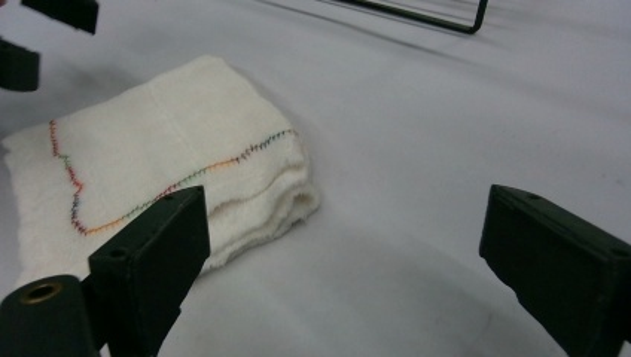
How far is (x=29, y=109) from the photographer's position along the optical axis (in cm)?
24.4

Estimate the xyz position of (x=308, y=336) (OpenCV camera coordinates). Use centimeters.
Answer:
(-0.2, 5.8, 11.7)

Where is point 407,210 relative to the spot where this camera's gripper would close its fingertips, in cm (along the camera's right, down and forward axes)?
(3.1, 0.7, 2.7)

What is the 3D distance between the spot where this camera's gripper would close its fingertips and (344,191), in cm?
3.8

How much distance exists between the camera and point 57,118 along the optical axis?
229mm

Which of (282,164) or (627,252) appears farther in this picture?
(282,164)

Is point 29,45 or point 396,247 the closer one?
point 396,247

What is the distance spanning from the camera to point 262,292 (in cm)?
13.0

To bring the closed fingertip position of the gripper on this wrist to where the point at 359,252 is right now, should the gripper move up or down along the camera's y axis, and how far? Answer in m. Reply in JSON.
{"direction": "down", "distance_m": 0.024}

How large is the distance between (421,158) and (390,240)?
0.147 feet

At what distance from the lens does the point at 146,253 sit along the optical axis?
0.063m

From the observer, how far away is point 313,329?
0.389 ft

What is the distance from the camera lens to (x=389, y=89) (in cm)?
18.4

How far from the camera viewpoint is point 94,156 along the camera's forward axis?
19.2cm

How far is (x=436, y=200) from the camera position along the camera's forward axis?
13.9 centimetres

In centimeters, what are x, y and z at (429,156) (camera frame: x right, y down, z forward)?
(5.4, -1.0, 15.2)

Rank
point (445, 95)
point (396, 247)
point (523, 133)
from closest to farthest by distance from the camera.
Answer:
point (396, 247) → point (523, 133) → point (445, 95)

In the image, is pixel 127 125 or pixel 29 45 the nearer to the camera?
pixel 127 125

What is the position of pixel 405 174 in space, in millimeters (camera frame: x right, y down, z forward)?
(42, -2, 149)

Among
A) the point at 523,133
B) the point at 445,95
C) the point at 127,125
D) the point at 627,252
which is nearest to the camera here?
the point at 627,252

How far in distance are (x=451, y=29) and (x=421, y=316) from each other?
0.580 feet

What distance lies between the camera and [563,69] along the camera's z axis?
0.554 ft

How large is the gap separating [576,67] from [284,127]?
155mm

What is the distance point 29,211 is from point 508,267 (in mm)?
230

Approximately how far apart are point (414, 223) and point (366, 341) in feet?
0.163

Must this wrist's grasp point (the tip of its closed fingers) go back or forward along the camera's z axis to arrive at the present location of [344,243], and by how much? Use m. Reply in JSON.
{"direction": "forward", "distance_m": 0.023}

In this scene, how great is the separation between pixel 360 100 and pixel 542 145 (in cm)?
9.0
